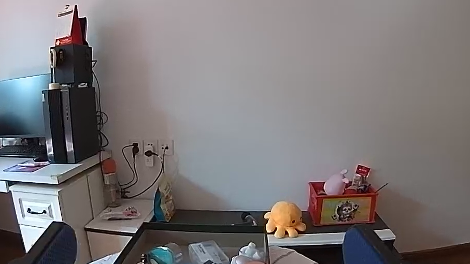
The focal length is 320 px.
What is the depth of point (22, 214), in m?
1.309
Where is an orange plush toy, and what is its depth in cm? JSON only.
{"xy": [284, 219], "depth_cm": 139.0}
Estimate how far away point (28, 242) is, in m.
1.336
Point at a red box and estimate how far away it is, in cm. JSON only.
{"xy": [350, 207], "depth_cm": 142.4}
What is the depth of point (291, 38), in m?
1.579
